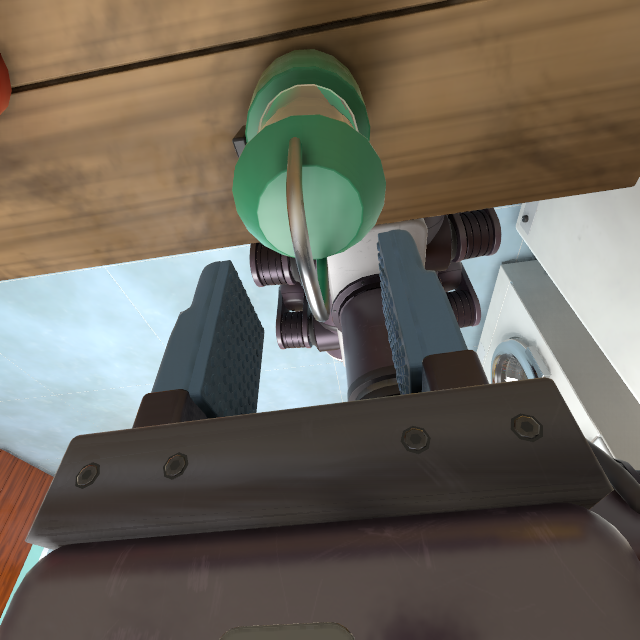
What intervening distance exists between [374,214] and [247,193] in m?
0.063

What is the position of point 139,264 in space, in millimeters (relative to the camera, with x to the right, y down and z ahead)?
(-698, -215, 1395)

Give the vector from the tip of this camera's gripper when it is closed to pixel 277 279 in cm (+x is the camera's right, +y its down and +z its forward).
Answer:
(-8.7, -7.3, 62.6)

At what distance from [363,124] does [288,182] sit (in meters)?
0.127

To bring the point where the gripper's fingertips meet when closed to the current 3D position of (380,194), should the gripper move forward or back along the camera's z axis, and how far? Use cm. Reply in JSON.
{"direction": "forward", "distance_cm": 4.6}

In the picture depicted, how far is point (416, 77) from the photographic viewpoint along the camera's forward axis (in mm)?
246

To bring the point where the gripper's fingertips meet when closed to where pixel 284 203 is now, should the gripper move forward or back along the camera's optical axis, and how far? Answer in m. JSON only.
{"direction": "forward", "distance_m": 0.033}

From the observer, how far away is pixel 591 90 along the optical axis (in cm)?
25.5

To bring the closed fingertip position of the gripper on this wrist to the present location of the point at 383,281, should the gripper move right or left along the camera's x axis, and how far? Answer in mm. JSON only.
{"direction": "right", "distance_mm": 22}

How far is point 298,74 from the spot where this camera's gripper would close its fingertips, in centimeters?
14.7

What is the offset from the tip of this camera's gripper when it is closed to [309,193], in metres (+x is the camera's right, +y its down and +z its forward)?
(-0.003, -0.045, 0.030)

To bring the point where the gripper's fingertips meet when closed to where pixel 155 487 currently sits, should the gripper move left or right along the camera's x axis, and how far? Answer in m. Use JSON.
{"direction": "left", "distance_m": 0.027}

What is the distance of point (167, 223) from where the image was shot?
1.056ft

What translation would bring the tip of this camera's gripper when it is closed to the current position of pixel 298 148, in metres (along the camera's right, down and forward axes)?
(-0.007, -0.058, 0.015)

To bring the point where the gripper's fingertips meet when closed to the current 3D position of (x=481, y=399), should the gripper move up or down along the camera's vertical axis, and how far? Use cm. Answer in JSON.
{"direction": "down", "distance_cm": 2.6}

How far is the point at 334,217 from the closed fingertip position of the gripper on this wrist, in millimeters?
55

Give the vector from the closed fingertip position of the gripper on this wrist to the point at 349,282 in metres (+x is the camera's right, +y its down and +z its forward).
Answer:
(0.060, -0.061, 0.572)

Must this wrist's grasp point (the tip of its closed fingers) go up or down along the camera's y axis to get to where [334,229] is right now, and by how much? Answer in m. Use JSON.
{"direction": "up", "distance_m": 0.032}

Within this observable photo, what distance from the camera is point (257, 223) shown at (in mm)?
172

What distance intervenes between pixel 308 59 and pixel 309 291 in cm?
16.5
